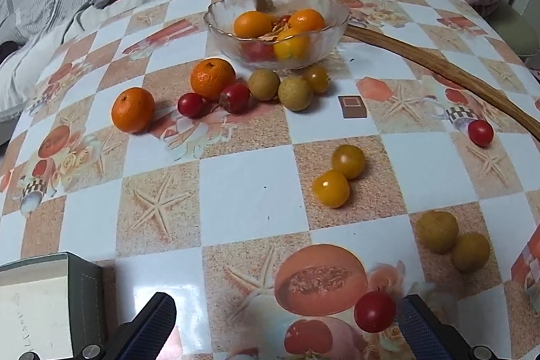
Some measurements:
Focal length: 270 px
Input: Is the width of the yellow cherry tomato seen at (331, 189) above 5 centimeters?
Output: no
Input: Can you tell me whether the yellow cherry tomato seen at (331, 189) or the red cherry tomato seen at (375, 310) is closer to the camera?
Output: the red cherry tomato
